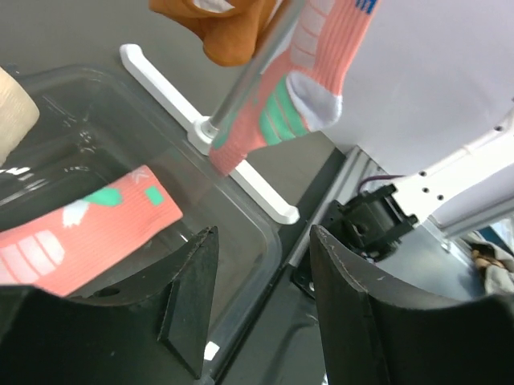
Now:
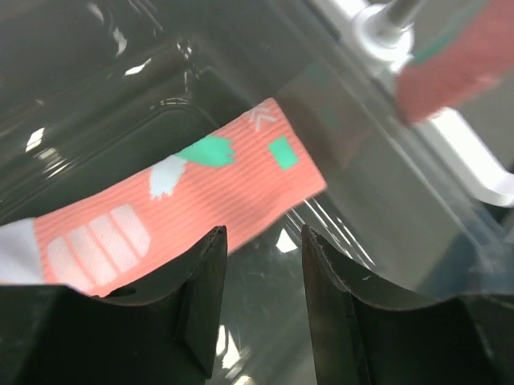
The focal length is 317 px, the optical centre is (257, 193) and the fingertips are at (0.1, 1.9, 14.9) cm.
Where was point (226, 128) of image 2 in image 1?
[116, 182]
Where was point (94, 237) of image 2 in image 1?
[21, 252]
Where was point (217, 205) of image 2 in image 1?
[112, 229]
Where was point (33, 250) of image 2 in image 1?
out of view
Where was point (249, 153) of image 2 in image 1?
[132, 197]
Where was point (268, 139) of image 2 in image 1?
[144, 188]
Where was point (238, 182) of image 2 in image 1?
[125, 214]
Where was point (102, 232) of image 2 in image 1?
[27, 248]
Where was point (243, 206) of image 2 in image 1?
[130, 229]
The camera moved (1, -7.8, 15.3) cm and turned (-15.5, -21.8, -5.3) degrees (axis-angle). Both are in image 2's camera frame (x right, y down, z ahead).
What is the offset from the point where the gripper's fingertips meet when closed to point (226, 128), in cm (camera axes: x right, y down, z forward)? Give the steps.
Match in image 1: (116, 182)
Lens distortion: small
Corrected for the turn = (116, 182) rotated by (15.5, 21.8, 5.3) degrees = (247, 90)
Parallax in y = 90 - 128 = -38 px
Pixels from centre = 90 - 193 = -103 px
Depth = (focal length · move down - pixels from centre · move ahead) / parallax = (317 · (-7.8) - (-103) · 15.3) / (-38) = (-2472.6 - (-1575.9)) / (-38) = -896.7 / (-38) = 23.6 cm
Right of the camera = (x - centre x) · depth / focal length = (226 - 257) · 23.6 / 317 = -2.3 cm
Down from the camera = (y - centre y) · depth / focal length = (128 - 193) · 23.6 / 317 = -4.8 cm
From the fingertips = (right, down, depth) - fingertips = (-2.3, -4.8, 23.6) - (0.1, 1.9, 14.9) = (-2.4, -6.7, 8.7) cm
Between the fingers? no
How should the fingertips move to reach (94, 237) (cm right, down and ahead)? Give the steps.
Match in image 1: (21, 252)
Lens distortion: small
Corrected for the turn = (21, 252) rotated by (15.5, 21.8, 5.3) degrees = (174, 149)
Parallax in y = 149 - 237 = -88 px
Pixels from centre = 149 - 193 = -44 px
Depth = (focal length · move down - pixels from centre · move ahead) / parallax = (317 · (-7.8) - (-44) · 15.3) / (-88) = (-2472.6 - (-673.2)) / (-88) = -1799.4 / (-88) = 20.4 cm
Right of the camera = (x - centre x) · depth / focal length = (94 - 257) · 20.4 / 317 = -10.5 cm
Down from the camera = (y - centre y) · depth / focal length = (237 - 193) · 20.4 / 317 = 2.8 cm
From the fingertips = (right, down, depth) - fingertips = (-10.5, 2.8, 20.4) - (0.1, 1.9, 14.9) = (-10.6, 0.9, 5.5) cm
Between the fingers? no
